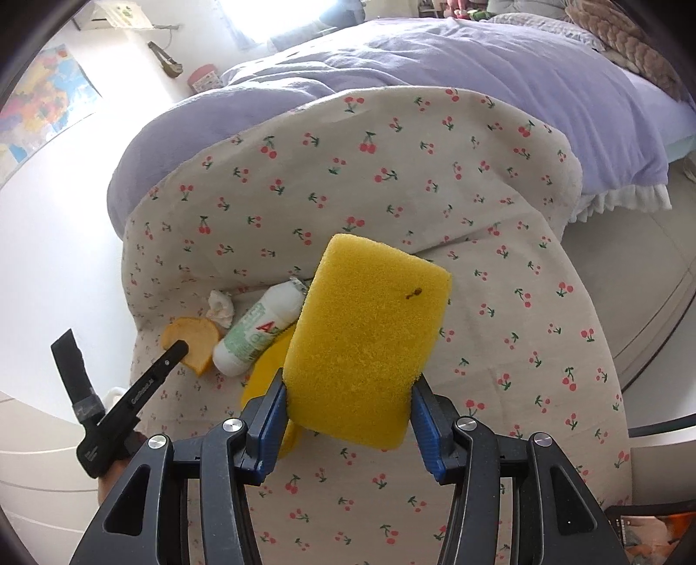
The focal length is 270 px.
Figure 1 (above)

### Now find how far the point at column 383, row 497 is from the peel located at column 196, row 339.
24.2 cm.

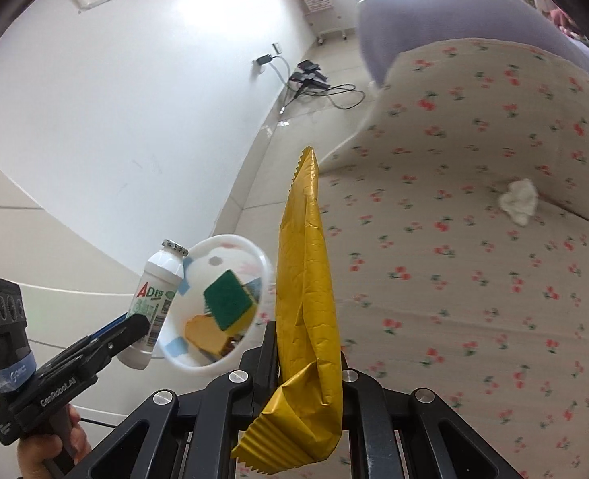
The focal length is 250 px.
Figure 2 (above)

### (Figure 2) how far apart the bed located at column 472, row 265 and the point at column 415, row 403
16.3 cm.

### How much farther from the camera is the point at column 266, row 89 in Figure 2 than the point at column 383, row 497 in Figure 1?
92.1 cm.

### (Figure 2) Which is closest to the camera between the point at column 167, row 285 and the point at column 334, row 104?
The point at column 167, row 285.

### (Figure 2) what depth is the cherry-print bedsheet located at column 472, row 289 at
16.0 cm.

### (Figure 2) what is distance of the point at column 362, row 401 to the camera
6.1 cm.

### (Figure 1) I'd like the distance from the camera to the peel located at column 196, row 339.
26.0 cm.

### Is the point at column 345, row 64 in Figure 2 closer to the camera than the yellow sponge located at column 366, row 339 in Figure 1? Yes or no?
No.

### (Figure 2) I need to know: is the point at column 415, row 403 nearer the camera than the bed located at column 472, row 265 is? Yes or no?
Yes.

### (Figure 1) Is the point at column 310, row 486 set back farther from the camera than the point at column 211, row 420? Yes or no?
No.

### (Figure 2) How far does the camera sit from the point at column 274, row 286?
23.5 cm.

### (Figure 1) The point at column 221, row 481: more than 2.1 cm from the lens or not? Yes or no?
Yes.

